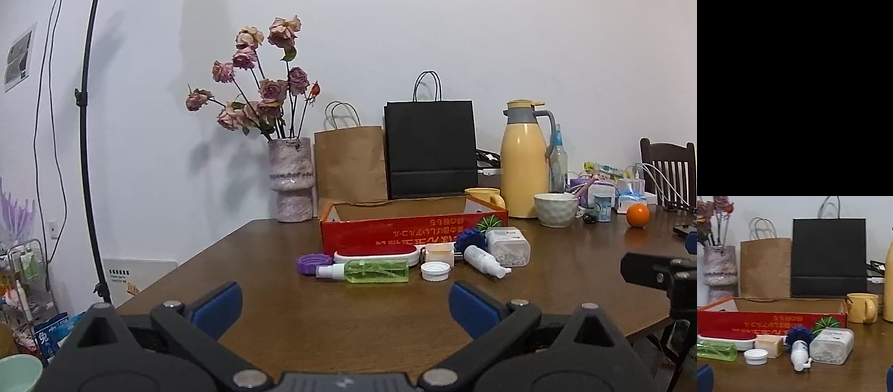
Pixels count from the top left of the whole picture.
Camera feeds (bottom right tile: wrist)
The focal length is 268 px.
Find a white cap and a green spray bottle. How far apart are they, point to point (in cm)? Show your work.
White cap: pixel (755, 357), depth ≈ 43.9 cm
Green spray bottle: pixel (712, 351), depth ≈ 45.5 cm
Gap across the image ≈ 8.2 cm
Depth gap = 45.5 - 43.9 = 1.6 cm
Distance = sqrt(gap across the image^2 + depth gap^2) = sqrt(8.2^2 + 1.6^2) = 8.4 cm
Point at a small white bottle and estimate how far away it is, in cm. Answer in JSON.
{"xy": [799, 355], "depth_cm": 42.9}
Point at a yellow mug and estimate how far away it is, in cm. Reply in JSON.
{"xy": [862, 307], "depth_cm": 74.1}
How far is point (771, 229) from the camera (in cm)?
99.2
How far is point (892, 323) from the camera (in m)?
0.74
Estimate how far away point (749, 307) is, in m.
0.78
